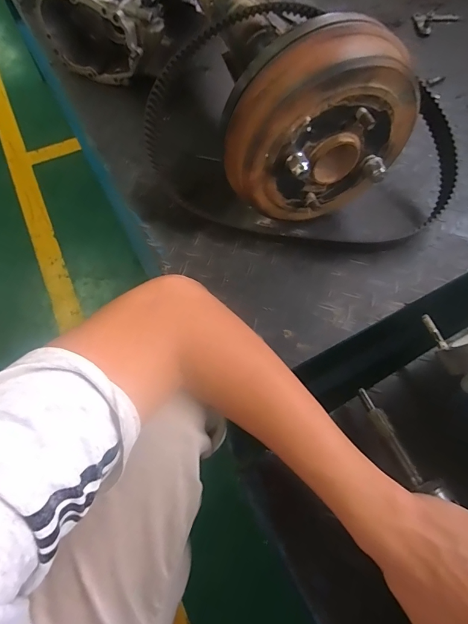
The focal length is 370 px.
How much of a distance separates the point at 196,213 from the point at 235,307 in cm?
16.7

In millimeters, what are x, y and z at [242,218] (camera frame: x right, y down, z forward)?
(13, -138, 542)

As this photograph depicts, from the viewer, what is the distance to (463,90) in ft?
2.195

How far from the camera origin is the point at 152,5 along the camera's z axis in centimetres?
60.5

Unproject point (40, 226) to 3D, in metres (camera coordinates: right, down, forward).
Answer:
(-0.718, -0.317, 1.378)

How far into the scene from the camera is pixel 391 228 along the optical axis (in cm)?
51.0

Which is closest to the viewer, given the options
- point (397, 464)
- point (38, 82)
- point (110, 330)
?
point (110, 330)

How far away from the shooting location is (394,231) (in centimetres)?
50.7

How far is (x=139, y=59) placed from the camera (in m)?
0.635

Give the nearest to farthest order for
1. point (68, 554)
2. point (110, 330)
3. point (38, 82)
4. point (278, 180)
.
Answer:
point (110, 330)
point (68, 554)
point (278, 180)
point (38, 82)

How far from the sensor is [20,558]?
0.600ft

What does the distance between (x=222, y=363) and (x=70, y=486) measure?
136 millimetres

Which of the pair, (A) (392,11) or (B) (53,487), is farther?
(A) (392,11)

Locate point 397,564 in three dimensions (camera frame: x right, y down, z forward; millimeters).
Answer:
(128, 198, 293)

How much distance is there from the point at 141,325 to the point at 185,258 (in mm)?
241

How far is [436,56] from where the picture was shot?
714 mm

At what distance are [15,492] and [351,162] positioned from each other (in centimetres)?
44.0

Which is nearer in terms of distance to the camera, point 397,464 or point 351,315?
point 397,464

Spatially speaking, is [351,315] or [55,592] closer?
[55,592]

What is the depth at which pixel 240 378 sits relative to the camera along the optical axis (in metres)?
0.307

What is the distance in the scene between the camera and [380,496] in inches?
11.61

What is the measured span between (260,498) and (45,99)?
2262 millimetres

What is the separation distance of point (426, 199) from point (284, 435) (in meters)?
0.438
